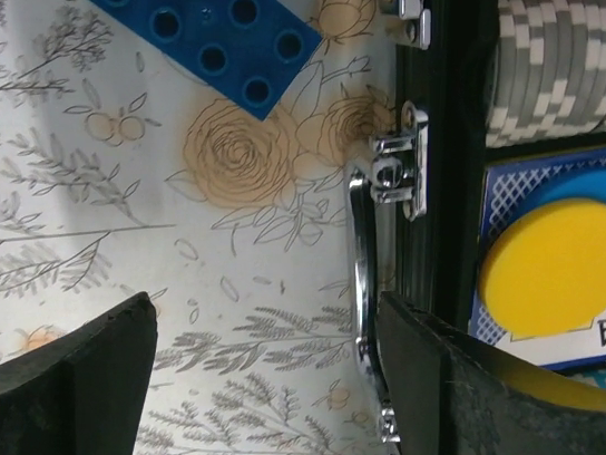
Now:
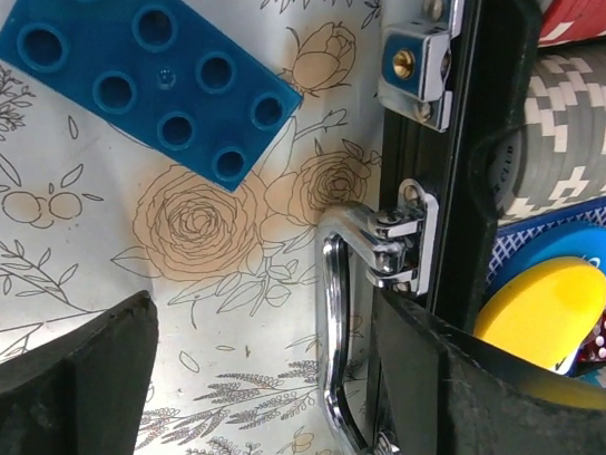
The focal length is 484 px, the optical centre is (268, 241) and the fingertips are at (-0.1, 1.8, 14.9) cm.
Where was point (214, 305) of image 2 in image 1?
[252, 235]
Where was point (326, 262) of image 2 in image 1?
[352, 201]
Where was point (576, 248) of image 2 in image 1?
[597, 190]
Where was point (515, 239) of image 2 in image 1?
[528, 177]
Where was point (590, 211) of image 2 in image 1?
out of view
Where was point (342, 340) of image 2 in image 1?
[370, 294]
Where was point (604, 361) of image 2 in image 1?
out of view
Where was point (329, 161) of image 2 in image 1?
[354, 105]
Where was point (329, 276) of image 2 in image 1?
[355, 217]
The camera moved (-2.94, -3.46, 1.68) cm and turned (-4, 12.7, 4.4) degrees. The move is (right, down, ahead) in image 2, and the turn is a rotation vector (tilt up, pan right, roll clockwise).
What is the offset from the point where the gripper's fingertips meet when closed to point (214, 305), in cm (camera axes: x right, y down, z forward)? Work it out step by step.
Same point in image 1: (252, 235)
Lens distortion: small
Corrected for the turn = (252, 235) rotated by (4, -12.7, -4.4) degrees = (140, 206)
Parallax in y = 206 - 305 = -99 px
Pixels from centre = 206 - 241 = -35 px
Depth = (focal length × move down - pixels from centre × move ahead) / parallax = (484 × (-3.46) - (-35) × 1.68) / (-99) = (-1674.64 - (-58.8)) / (-99) = -1615.84 / (-99) = 16.3 cm
Right of the camera = (x - centre x) × depth / focal length = (214 - 268) × 16.3 / 484 = -1.8 cm
Down from the camera = (y - centre y) × depth / focal length = (305 - 241) × 16.3 / 484 = 2.2 cm
Offset = (right, down, depth) - fingertips = (-1.8, 2.2, 16.3) - (-0.1, 1.8, 14.9) = (-1.7, 0.4, 1.4) cm
Between the fingers? maybe
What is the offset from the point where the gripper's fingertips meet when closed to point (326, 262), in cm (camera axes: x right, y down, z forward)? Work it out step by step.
Same point in image 1: (352, 201)
Lens distortion: small
Corrected for the turn = (352, 201) rotated by (4, -12.7, -4.4) degrees = (240, 165)
Parallax in y = 165 - 262 = -97 px
Pixels from centre = 165 - 241 = -76 px
Depth = (focal length × move down - pixels from centre × move ahead) / parallax = (484 × (-3.46) - (-76) × 1.68) / (-97) = (-1674.64 - (-127.68)) / (-97) = -1546.96 / (-97) = 15.9 cm
Right of the camera = (x - centre x) × depth / focal length = (326 - 268) × 15.9 / 484 = 1.9 cm
Down from the camera = (y - centre y) × depth / focal length = (262 - 241) × 15.9 / 484 = 0.7 cm
Offset = (right, down, depth) - fingertips = (1.9, 0.7, 15.9) - (-0.1, 1.8, 14.9) = (2.0, -1.1, 1.0) cm
Between the fingers? no
